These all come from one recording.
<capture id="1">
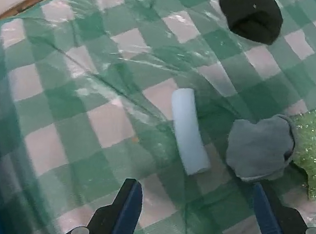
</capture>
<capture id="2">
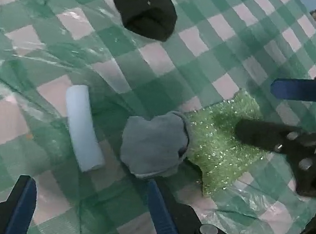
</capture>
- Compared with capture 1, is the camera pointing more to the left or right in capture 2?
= right
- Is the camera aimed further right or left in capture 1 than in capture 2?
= left
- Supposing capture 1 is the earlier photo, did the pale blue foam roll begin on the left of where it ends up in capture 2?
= no
